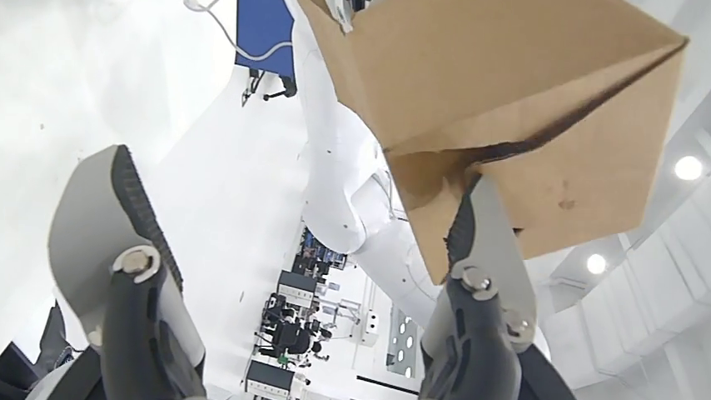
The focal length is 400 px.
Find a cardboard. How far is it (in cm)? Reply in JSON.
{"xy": [504, 67], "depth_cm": 11.3}
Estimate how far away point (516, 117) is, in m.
0.106
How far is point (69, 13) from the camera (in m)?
0.287
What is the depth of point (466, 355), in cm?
7.4
